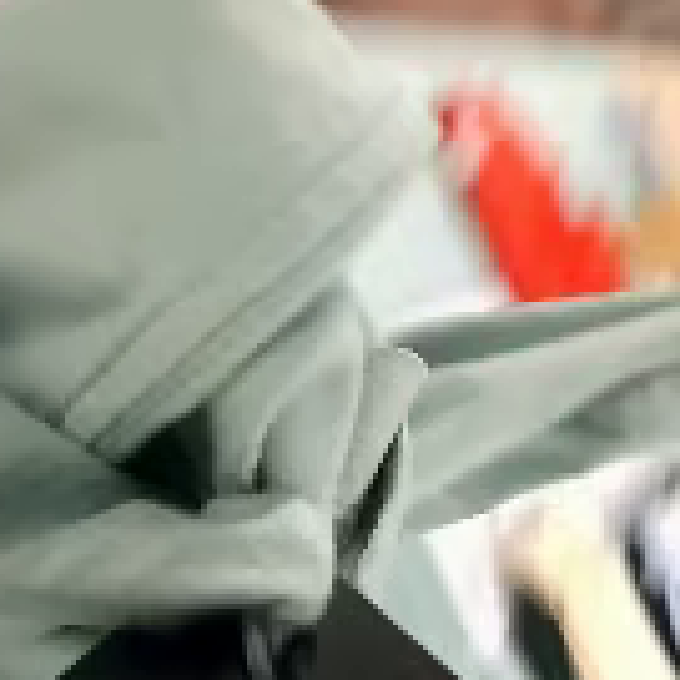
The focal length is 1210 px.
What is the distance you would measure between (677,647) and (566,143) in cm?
72.2

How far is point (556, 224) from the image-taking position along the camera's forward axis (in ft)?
4.60

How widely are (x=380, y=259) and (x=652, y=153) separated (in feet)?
3.09

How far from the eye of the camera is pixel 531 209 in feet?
4.47

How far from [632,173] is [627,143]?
7.1cm

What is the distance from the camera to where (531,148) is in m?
1.44

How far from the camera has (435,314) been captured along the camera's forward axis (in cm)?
112.5

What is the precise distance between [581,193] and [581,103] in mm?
226

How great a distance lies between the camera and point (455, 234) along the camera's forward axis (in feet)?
4.02

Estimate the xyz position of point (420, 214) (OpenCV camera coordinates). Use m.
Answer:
(0.077, -0.121, 1.177)

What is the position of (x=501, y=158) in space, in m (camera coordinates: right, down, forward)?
(0.177, -0.199, 1.356)

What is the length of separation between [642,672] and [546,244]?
484 mm

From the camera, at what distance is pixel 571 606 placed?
105.9 cm

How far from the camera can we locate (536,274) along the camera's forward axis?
1.30 metres

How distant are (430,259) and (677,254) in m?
0.63

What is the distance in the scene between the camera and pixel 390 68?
1308mm

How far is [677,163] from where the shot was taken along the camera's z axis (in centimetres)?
192.7

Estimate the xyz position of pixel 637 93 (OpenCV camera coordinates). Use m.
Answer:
(0.474, -0.394, 1.983)
